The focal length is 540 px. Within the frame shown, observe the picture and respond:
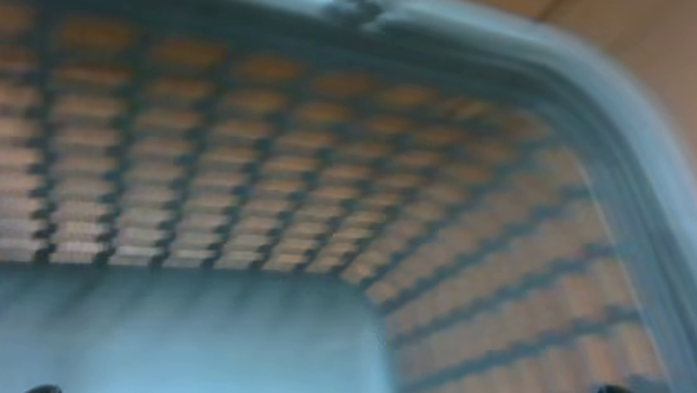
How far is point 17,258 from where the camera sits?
0.35m

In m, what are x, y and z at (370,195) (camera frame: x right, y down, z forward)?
(0.015, 0.000, 0.383)

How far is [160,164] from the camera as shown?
309 millimetres

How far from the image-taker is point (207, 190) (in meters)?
0.34

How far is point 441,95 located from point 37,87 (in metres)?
0.21

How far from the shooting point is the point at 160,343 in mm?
367

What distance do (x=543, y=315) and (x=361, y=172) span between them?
0.470 feet

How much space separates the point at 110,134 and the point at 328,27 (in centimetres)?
12.5

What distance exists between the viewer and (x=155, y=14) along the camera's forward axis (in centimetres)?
23.0

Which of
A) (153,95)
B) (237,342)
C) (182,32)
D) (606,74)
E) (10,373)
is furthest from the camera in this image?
(237,342)

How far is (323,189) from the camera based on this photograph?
368mm

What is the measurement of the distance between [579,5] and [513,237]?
34.8 centimetres

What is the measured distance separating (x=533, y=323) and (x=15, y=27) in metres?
0.29

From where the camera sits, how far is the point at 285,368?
394mm

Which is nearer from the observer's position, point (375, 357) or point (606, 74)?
point (606, 74)

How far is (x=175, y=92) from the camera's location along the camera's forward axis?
268 mm

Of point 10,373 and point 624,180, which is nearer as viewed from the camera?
point 624,180

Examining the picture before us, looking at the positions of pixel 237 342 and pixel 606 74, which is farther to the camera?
pixel 237 342

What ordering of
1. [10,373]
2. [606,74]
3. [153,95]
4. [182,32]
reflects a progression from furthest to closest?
1. [10,373]
2. [606,74]
3. [153,95]
4. [182,32]

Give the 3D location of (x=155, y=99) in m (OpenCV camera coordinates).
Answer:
(-0.096, -0.048, 0.268)

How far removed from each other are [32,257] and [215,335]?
134 mm

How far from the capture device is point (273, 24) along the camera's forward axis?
0.819 feet

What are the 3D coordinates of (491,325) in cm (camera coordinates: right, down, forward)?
(8.8, 8.0, 33.1)
